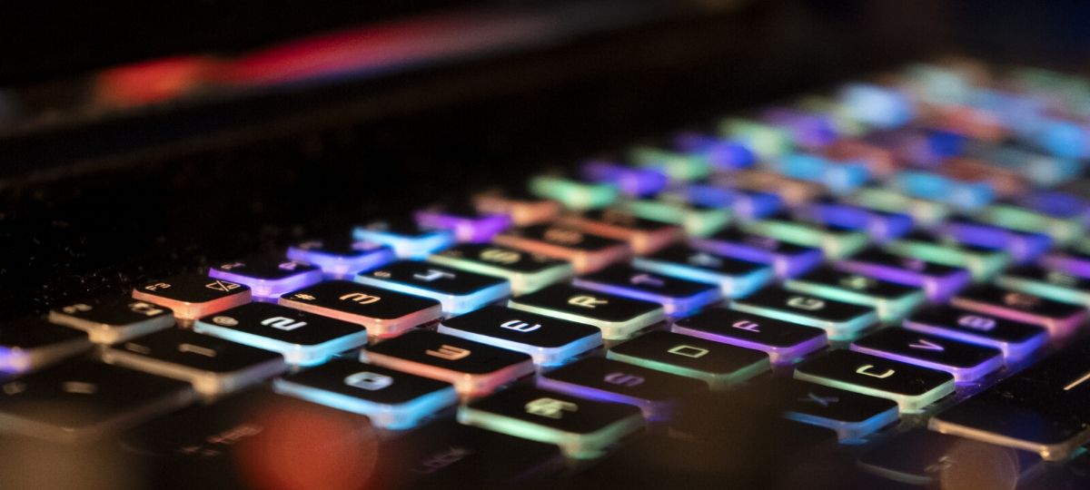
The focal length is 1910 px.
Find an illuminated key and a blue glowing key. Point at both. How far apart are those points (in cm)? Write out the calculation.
Illuminated key: at (554, 419), depth ≈ 17.5 cm
Blue glowing key: at (341, 256), depth ≈ 21.4 cm
Offset in the image plane ≈ 2.8 cm
Depth offset = 21.4 − 17.5 = 3.9 cm
Total distance = √(offset in the image plane² + depth offset²) = √(2.8² + 3.9²) = 4.8 cm
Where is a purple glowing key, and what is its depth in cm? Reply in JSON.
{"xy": [463, 222], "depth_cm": 23.3}
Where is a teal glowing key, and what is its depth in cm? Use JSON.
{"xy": [679, 214], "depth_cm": 24.4}
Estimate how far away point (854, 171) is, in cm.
26.9
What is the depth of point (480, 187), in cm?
25.0
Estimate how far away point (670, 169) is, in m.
0.27
